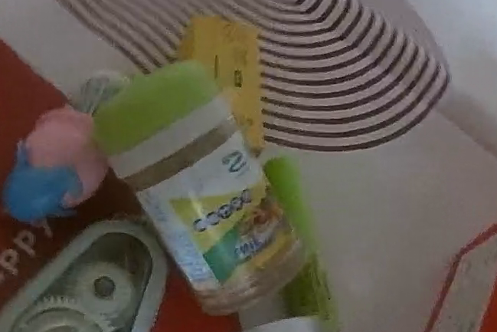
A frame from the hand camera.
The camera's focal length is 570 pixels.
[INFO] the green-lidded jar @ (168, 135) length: 8 centimetres
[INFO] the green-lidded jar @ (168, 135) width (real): 4 centimetres
